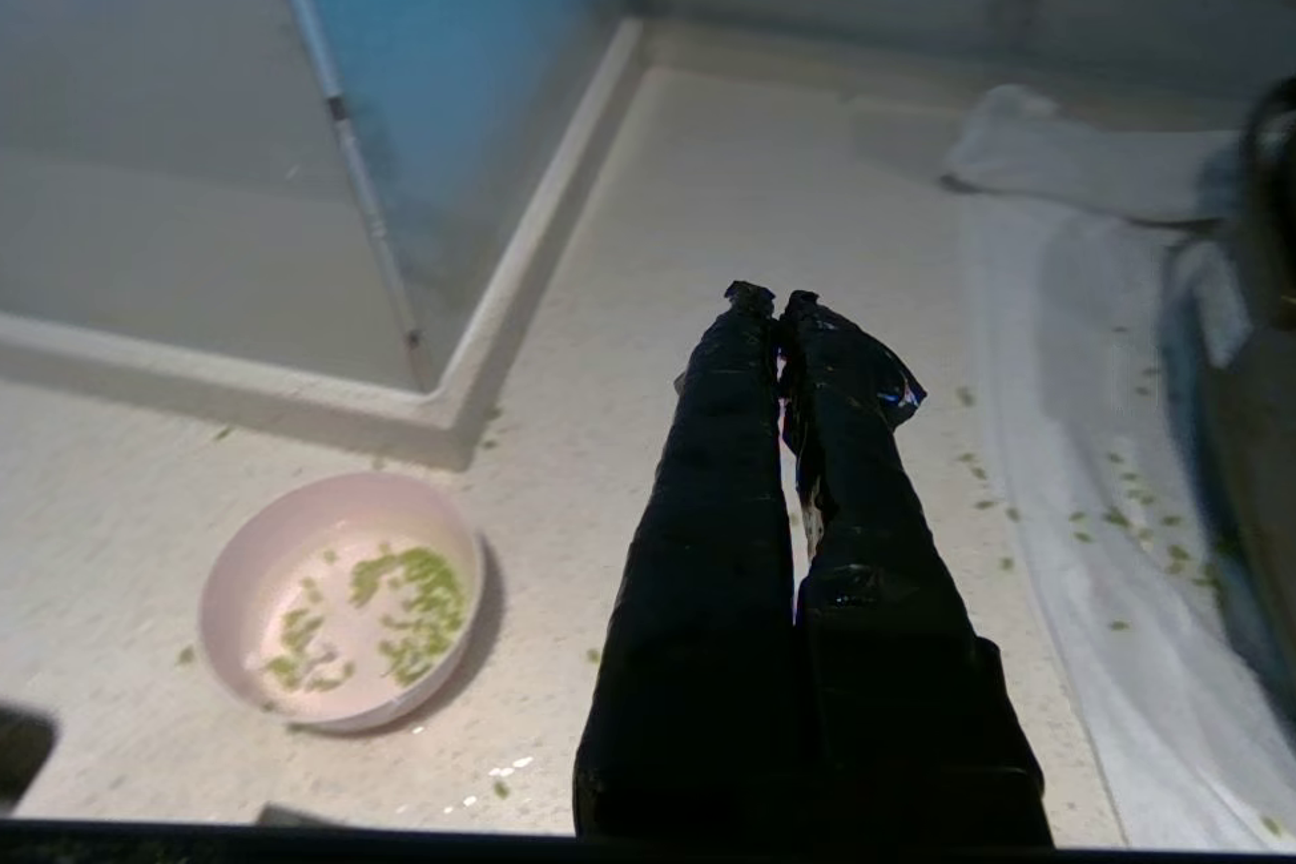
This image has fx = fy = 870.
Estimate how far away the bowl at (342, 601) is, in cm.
37.4
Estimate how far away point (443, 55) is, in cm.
38.8
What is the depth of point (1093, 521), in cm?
45.2
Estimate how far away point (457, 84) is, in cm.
40.5
